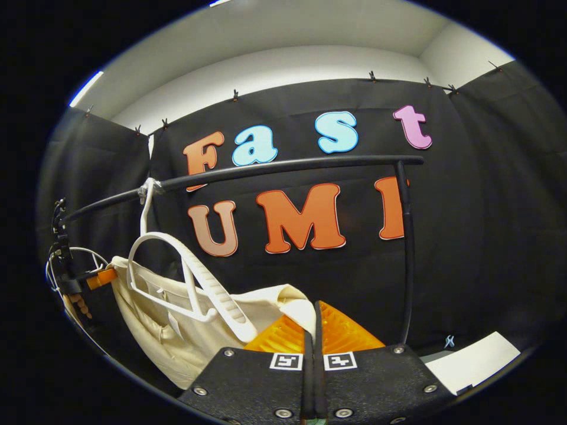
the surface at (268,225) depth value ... 35.3 in
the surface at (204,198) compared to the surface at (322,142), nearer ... The surface at (322,142)
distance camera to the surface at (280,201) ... 34.7 in
